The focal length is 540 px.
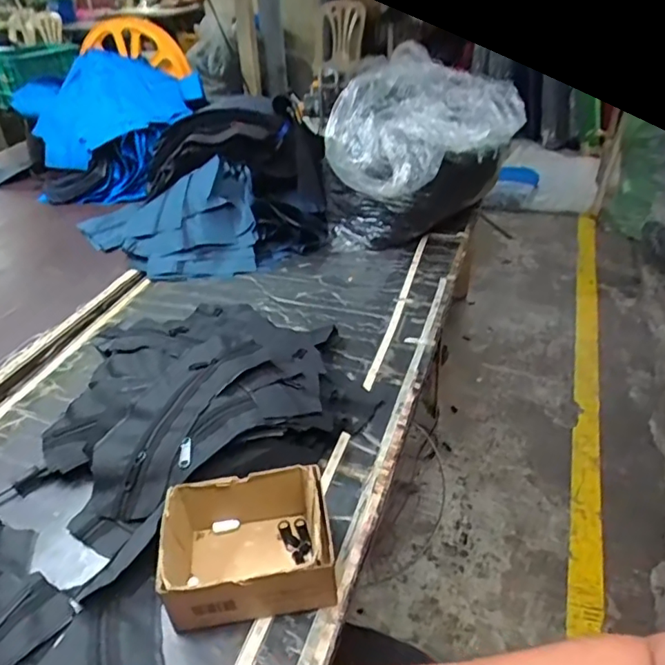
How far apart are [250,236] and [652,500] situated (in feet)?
4.06

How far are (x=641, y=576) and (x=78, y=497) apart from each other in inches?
50.74

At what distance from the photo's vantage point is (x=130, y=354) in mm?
762

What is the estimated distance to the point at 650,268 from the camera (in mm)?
2254

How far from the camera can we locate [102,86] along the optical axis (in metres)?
1.40

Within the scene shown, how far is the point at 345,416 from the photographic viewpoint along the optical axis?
0.74 meters

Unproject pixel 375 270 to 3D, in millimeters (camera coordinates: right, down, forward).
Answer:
(85, -121, 1056)

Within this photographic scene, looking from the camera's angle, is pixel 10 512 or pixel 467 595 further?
pixel 467 595

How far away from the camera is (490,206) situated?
260.8cm

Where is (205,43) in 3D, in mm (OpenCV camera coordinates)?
(-575, -1311, 2439)

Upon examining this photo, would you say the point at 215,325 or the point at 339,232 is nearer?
the point at 215,325

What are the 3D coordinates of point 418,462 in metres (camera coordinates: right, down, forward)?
(0.260, 0.394, 1.629)

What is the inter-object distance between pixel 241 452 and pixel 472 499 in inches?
39.33

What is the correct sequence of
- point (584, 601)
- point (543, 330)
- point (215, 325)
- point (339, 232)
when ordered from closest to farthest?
point (215, 325)
point (339, 232)
point (584, 601)
point (543, 330)

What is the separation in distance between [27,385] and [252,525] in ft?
1.53

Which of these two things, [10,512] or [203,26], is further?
[203,26]

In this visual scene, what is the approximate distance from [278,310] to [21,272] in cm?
59.3

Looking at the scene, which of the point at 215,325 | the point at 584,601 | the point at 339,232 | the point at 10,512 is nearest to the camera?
the point at 10,512

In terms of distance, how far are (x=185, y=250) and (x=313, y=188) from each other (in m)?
0.30

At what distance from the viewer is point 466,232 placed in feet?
3.67

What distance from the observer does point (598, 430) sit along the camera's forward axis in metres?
1.59

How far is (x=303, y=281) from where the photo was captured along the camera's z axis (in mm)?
1031

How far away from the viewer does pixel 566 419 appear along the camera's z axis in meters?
1.66
